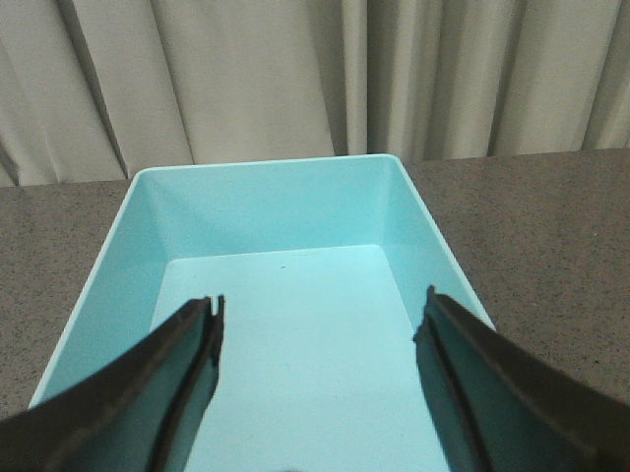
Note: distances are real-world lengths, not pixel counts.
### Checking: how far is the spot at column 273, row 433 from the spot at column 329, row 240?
20.9 cm

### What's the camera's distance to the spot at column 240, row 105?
60.5 cm

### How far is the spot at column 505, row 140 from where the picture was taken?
69.2 cm

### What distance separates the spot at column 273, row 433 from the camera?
32.6 cm

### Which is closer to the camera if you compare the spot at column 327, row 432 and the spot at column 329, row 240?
The spot at column 327, row 432

